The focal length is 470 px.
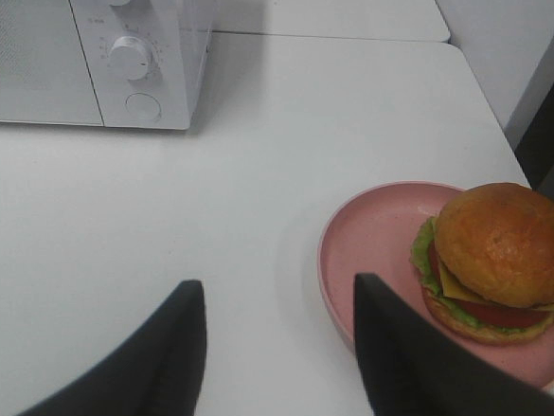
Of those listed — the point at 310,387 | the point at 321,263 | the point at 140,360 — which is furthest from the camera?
the point at 321,263

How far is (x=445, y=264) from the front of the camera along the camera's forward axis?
35.6 cm

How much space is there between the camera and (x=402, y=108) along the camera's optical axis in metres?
0.578

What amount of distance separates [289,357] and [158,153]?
26.3 cm

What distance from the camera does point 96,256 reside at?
0.421 meters

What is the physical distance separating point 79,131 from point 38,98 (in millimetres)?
57

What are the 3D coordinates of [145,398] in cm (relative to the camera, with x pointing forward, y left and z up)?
(7.7, 2.1, -3.0)

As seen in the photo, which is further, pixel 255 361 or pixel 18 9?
pixel 18 9

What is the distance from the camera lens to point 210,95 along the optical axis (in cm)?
58.1

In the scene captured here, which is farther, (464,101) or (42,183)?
(464,101)

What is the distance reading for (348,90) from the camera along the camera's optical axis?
598mm

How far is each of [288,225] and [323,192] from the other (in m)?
0.057

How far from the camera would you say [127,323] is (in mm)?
381

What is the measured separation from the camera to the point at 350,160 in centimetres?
51.4

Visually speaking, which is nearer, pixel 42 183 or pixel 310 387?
pixel 310 387

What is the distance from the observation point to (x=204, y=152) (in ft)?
1.687

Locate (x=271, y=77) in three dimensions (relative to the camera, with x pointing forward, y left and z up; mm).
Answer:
(612, 7, 171)

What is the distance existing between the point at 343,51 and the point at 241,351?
45.4 cm

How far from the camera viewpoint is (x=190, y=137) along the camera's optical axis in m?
0.528

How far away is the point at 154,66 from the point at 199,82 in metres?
0.106

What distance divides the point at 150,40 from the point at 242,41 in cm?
25.8

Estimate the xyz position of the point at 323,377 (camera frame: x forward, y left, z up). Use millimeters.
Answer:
(359, -34, -125)

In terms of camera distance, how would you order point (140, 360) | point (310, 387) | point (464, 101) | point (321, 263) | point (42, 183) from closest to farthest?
point (140, 360), point (310, 387), point (321, 263), point (42, 183), point (464, 101)
